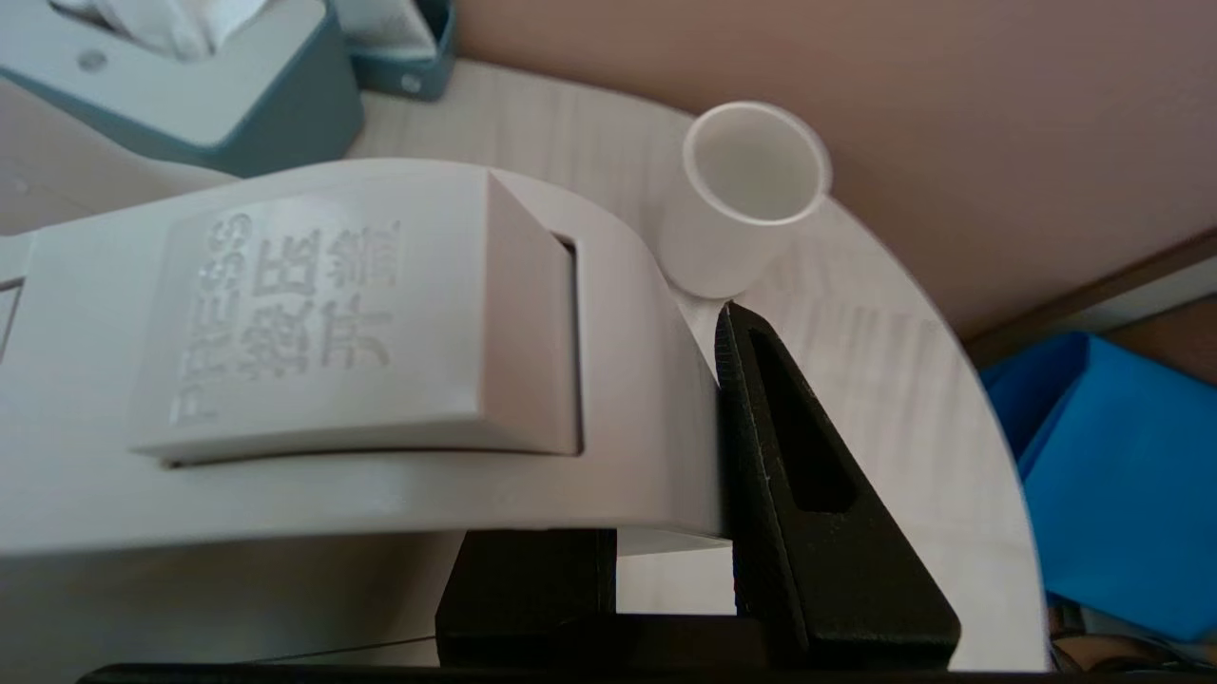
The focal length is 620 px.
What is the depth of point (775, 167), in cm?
33.1
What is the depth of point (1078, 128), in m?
0.43
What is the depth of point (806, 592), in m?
0.07
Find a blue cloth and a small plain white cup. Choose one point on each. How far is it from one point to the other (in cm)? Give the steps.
Blue cloth: at (1109, 419), depth ≈ 55.6 cm
Small plain white cup: at (749, 188), depth ≈ 34.3 cm
Offset in the image plane ≈ 41.0 cm
Depth offset = 55.6 - 34.3 = 21.3 cm
Total distance = sqrt(offset in the image plane^2 + depth offset^2) = sqrt(41.0^2 + 21.3^2) = 46.2 cm
